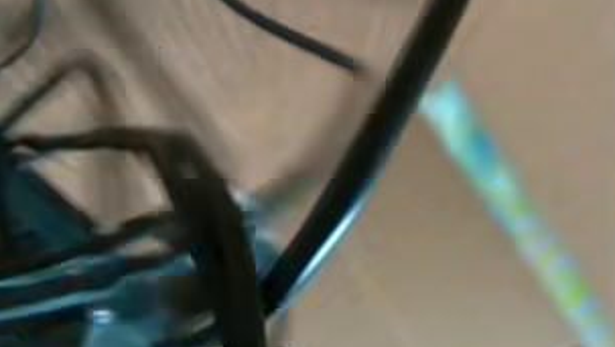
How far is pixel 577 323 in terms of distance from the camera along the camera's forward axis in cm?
97.5

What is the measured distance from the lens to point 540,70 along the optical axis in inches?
29.01

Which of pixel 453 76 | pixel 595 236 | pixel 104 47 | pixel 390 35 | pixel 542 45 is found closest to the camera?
pixel 104 47

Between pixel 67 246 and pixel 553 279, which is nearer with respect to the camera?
pixel 67 246

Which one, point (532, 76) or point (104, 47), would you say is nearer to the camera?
point (104, 47)

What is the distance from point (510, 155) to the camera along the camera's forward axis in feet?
3.069

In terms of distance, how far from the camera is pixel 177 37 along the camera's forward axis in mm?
413

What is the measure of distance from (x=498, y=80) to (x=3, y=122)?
621 mm

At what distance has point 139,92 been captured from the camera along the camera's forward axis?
0.452m

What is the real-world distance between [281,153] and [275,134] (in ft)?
0.288

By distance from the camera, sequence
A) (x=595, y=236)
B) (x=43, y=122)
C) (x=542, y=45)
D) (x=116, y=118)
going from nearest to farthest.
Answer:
(x=43, y=122), (x=116, y=118), (x=542, y=45), (x=595, y=236)

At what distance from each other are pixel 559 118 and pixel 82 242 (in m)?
0.671

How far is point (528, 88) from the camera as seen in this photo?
2.566 feet

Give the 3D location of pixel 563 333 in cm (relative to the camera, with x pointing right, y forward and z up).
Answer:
(36.1, 97.1, -22.7)

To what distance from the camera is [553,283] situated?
3.231 ft

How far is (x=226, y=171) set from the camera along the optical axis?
75.2 cm

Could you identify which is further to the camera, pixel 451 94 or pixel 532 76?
pixel 451 94

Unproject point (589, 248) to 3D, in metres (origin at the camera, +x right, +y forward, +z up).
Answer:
(0.364, 0.885, -0.097)

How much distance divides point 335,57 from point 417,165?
432mm

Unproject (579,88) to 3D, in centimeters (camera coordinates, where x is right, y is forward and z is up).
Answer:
(27.6, 69.3, 8.8)

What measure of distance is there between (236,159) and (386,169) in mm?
326

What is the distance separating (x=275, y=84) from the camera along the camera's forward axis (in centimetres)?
58.2

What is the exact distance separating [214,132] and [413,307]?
478 millimetres
